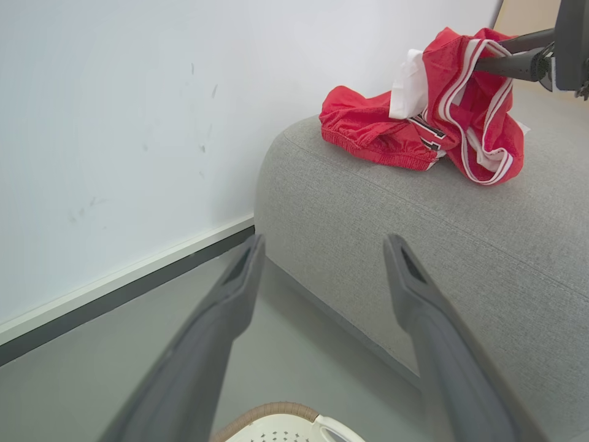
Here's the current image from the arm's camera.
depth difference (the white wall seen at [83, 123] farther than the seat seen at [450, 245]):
8.7 centimeters
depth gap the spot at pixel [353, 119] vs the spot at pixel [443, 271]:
6.6 centimeters
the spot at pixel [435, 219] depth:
31.7 centimeters
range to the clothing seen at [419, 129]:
33.6 centimeters
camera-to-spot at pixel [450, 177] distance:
34.1 centimeters
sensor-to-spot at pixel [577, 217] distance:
29.4 centimeters
